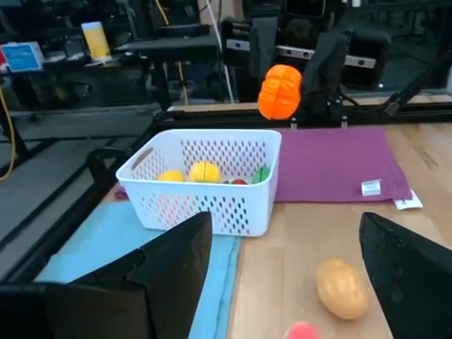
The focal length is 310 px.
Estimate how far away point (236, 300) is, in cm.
30.5
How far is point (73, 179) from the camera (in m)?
2.05
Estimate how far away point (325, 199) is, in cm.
43.4
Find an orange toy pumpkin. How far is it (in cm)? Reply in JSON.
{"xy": [279, 100], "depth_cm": 28.0}
